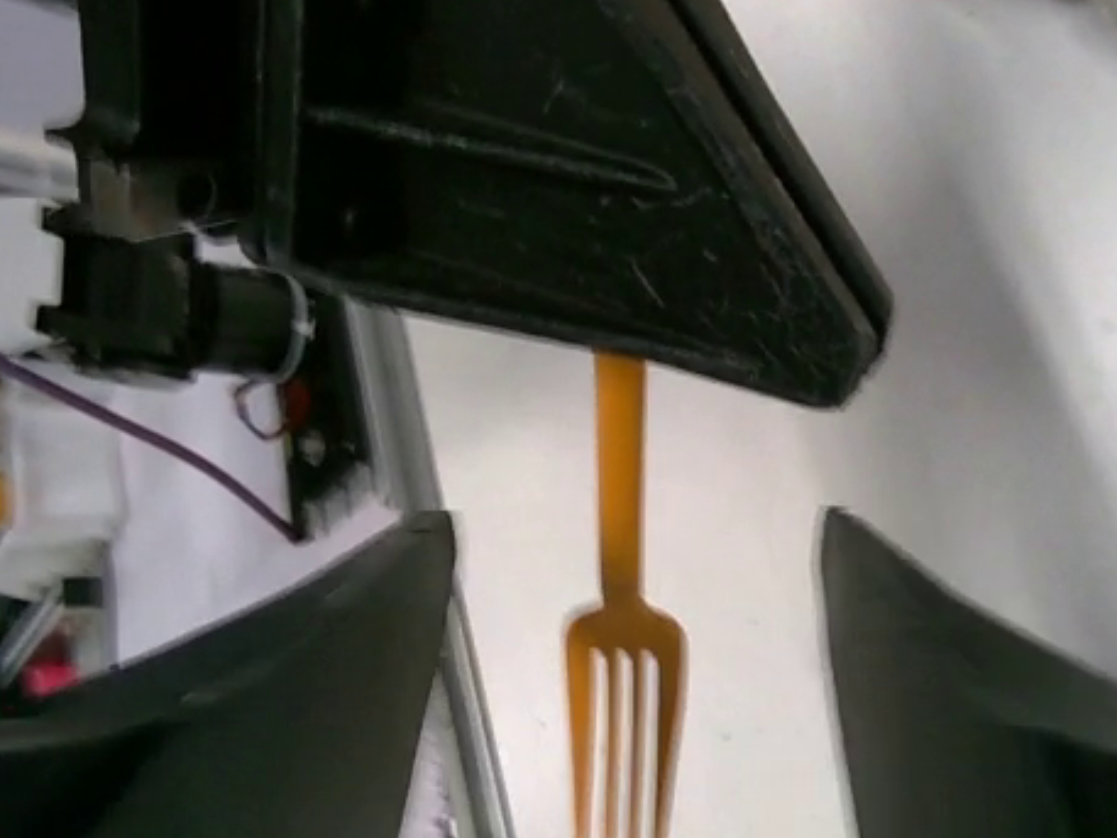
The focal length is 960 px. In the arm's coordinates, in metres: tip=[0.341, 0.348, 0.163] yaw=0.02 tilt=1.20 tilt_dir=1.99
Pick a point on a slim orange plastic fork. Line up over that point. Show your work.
Slim orange plastic fork: pixel (624, 631)
Going straight down, the gripper lands at: (637, 533)
Offset right in the picture ≈ -0.005 m
Offset up in the picture ≈ -0.015 m
Picture right, in the arm's axes = (cos(yaw), sin(yaw)) = (cos(0.02), sin(0.02)) = (1.000, 0.020)
Picture up, in the arm's axes = (-sin(yaw), cos(yaw)) = (-0.020, 1.000)
Move = offset right × picture right + offset up × picture up = -0.005 × (1.000, 0.020) + (-0.015) × (-0.020, 1.000) = (-0.005, -0.015) m
New position = tip + move = (0.341, 0.348) + (-0.005, -0.015) = (0.336, 0.333) m
Distance to move = √((-0.005)² + (-0.015)²) = 0.016 m
Already lined up (within 0.02 m)? 0.016 < 0.02, so yes
